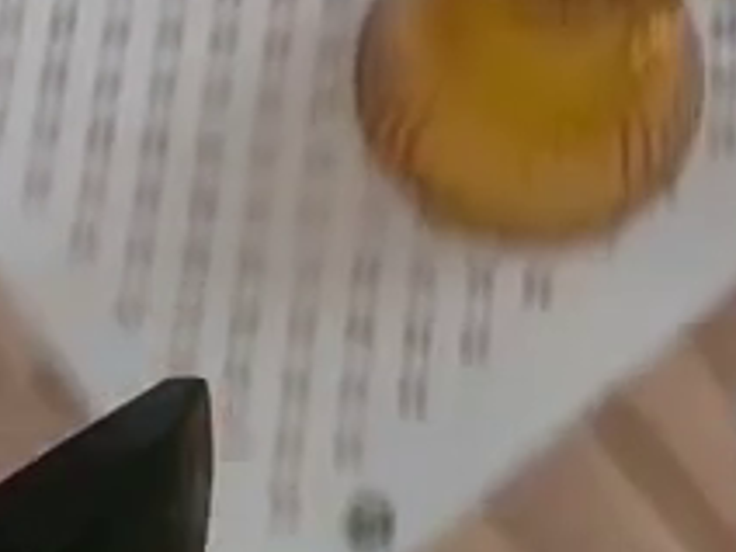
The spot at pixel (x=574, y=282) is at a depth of 22 cm.
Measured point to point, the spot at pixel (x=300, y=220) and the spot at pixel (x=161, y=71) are 4 cm apart.
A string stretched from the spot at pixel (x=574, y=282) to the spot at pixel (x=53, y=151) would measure 11 cm.
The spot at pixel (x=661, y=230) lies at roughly 22 cm from the camera.
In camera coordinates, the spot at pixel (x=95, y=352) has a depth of 23 cm.
